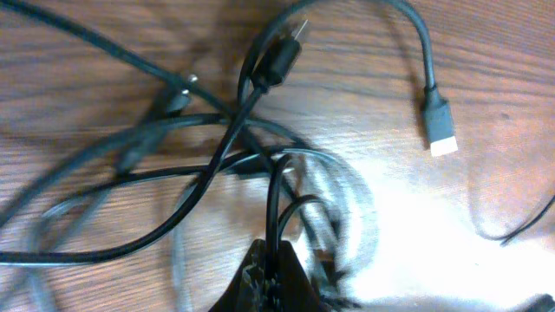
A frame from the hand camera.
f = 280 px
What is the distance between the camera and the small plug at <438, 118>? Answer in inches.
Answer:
About 6.6in
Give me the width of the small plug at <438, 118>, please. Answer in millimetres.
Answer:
About 17mm
